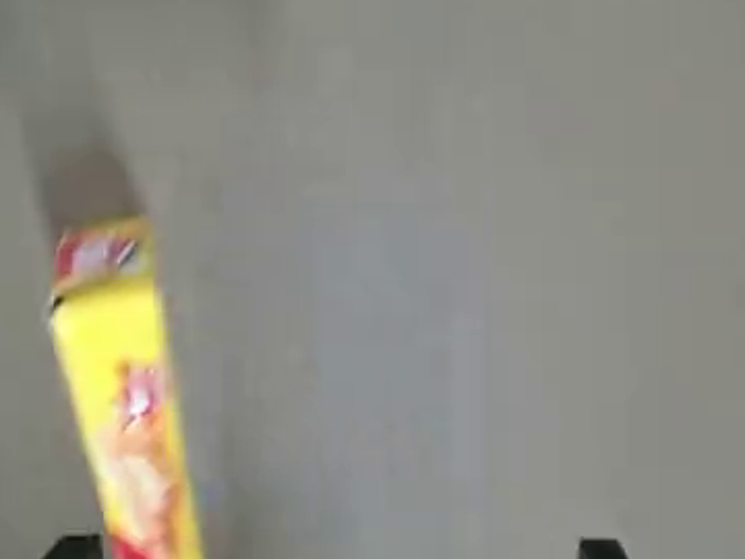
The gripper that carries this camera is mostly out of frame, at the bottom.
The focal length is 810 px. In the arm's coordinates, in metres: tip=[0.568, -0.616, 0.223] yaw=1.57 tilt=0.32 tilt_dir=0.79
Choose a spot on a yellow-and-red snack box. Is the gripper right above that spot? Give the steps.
Yellow-and-red snack box: pixel (106, 305)
Spot straight below the gripper: (261, 236)
Gap right in the picture ≈ -0.058 m
Gap up in the picture ≈ 0.005 m, ignoring height (the point only appears below the landing spot because of the viewpoint)
Picture right, in the arm's axes = (cos(yaw), sin(yaw)) = (cos(1.57), sin(1.57)) = (0.001, 1.000)
Picture up, in the arm's axes = (-sin(yaw), cos(yaw)) = (-1.000, 0.001)
Move = gap right * picture right + gap up * picture up = -0.058 * (0.001, 1.000) + 0.005 * (-1.000, 0.001) = (-0.005, -0.058) m
Goal = tip + move = (0.568, -0.616) + (-0.005, -0.058) = (0.563, -0.674) m
Distance to move = sqrt((-0.005)^2 + (-0.058)^2) = 0.058 m
Lined up (within 0.02 m)? 0.058 >= 0.02, so no
